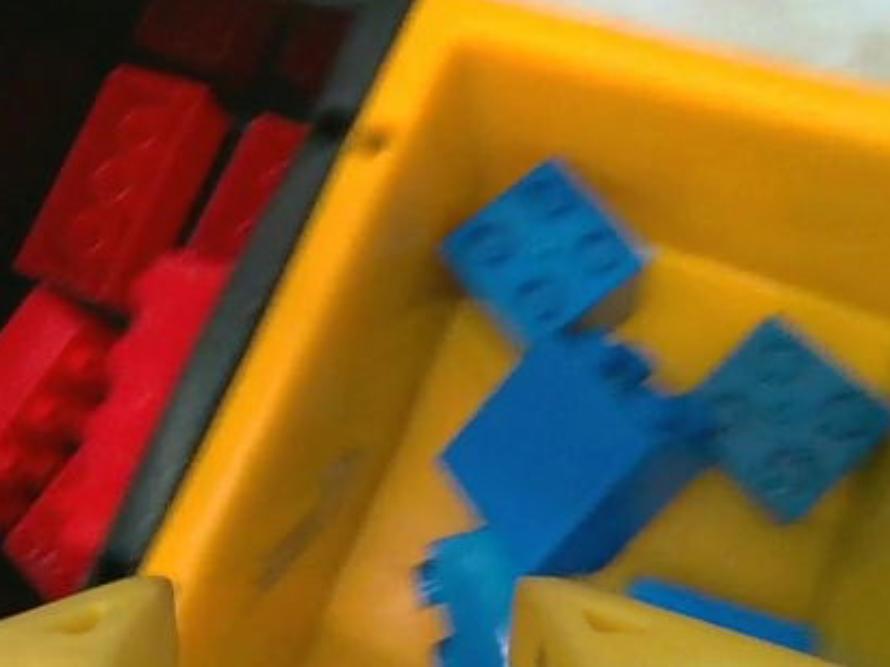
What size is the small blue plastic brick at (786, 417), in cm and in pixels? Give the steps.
Real size ~ 3.1 cm
Edges: (733, 472), (837, 367)
Apparent size = sqrt((837 - 733)**2 + (472 - 367)**2) = 148 px
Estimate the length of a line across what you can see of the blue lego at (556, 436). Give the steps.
Real size ~ 4.1 cm
Edges: (504, 384), (644, 524)
Apparent size = sqrt((644 - 504)**2 + (524 - 384)**2) = 198 px
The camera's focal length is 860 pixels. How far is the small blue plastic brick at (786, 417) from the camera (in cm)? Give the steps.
Distance = focal length * real size / apparent size = 860 * 3.1 / 148 = 18.0 cm
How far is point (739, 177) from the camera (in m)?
0.161
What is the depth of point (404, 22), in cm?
16.4
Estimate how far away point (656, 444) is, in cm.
15.5
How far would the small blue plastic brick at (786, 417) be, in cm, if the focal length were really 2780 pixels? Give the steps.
Distance = focal length * real size / apparent size = 2780 * 3.1 / 148 = 58.2 cm
